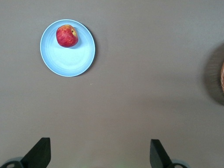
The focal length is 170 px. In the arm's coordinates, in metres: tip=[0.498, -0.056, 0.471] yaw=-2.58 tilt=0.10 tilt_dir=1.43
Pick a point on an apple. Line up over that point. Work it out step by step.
Apple: pixel (67, 36)
Going straight down, the gripper lands at: (117, 80)
Offset right in the picture ≈ -0.144 m
Offset up in the picture ≈ 0.152 m
Picture right, in the arm's axes = (cos(yaw), sin(yaw)) = (cos(-2.58), sin(-2.58)) = (-0.846, -0.533)
Picture up, in the arm's axes = (-sin(yaw), cos(yaw)) = (0.533, -0.846)
Move = offset right · picture right + offset up · picture up = -0.144 · (-0.846, -0.533) + 0.152 · (0.533, -0.846) = (0.203, -0.052) m
Goal = tip + move = (0.498, -0.056) + (0.203, -0.052) = (0.701, -0.108) m
Distance to move = √(0.203² + (-0.052)²) = 0.210 m
Lined up already (within 0.02 m)? 0.210 ≥ 0.02, so no
